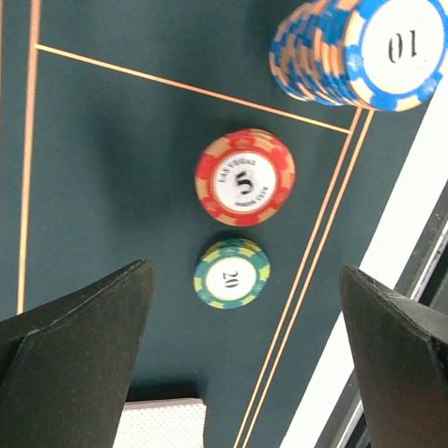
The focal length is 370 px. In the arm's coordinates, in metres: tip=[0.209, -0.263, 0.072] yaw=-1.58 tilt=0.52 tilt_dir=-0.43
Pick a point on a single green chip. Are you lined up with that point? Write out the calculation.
Single green chip: at (231, 273)
Spot straight below the gripper: (225, 218)
Offset right in the image ≈ 0.000 m
Offset up in the image ≈ -0.028 m
Image right, in the arm's axes = (cos(yaw), sin(yaw)) = (cos(-1.58), sin(-1.58)) = (-0.009, -1.000)
Image up, in the arm's axes = (-sin(yaw), cos(yaw)) = (1.000, -0.009)
Move = offset right · image right + offset up · image up = 0.000 · (-0.009, -1.000) + (-0.028) · (1.000, -0.009) = (-0.028, 0.000) m
New position = tip + move = (0.209, -0.263) + (-0.028, 0.000) = (0.181, -0.263) m
Distance to move = √((-0.028)² + 0.000²) = 0.028 m
Lined up (within 0.02 m)? 0.028 ≥ 0.02, so no
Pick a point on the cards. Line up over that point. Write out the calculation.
Cards: at (161, 427)
Spot straight below the gripper: (225, 218)
Offset right in the image ≈ -0.048 m
Offset up in the image ≈ -0.132 m
Image right, in the arm's axes = (cos(yaw), sin(yaw)) = (cos(-1.58), sin(-1.58)) = (-0.009, -1.000)
Image up, in the arm's axes = (-sin(yaw), cos(yaw)) = (1.000, -0.009)
Move = offset right · image right + offset up · image up = -0.048 · (-0.009, -1.000) + (-0.132) · (1.000, -0.009) = (-0.132, 0.049) m
New position = tip + move = (0.209, -0.263) + (-0.132, 0.049) = (0.077, -0.214) m
Distance to move = √((-0.132)² + 0.049²) = 0.141 m
Lined up already (within 0.02 m)? 0.141 ≥ 0.02, so no
